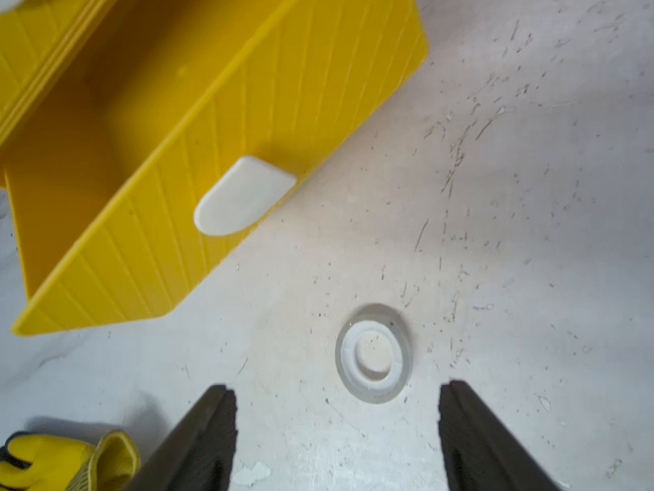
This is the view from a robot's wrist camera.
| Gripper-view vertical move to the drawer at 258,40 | up |
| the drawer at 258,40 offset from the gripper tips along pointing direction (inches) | 1.7 |
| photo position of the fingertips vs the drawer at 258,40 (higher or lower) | lower |
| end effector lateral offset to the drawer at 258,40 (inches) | 0.9 left |
